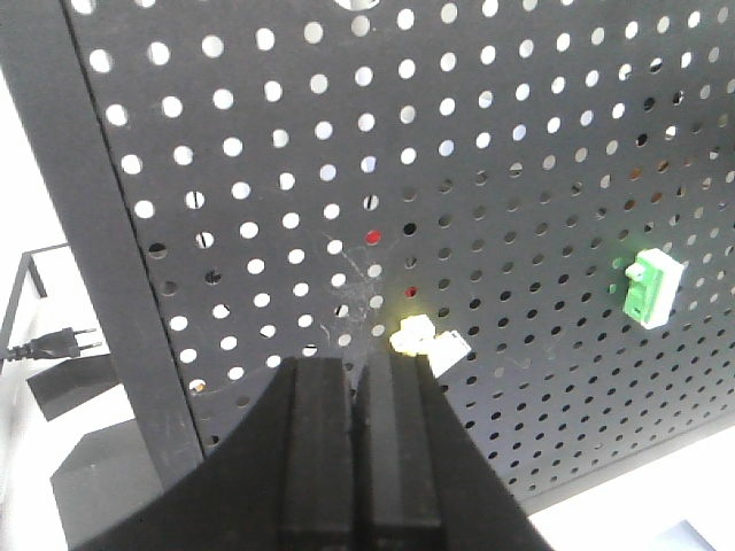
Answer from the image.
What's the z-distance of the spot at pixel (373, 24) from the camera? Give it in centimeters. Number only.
18.4
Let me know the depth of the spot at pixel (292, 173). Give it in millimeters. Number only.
199
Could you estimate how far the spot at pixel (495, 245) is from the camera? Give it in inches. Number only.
9.6
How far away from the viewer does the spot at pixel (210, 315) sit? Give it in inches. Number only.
8.5
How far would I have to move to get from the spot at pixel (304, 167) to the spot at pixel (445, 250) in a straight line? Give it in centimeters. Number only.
7.5
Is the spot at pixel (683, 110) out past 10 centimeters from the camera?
Yes
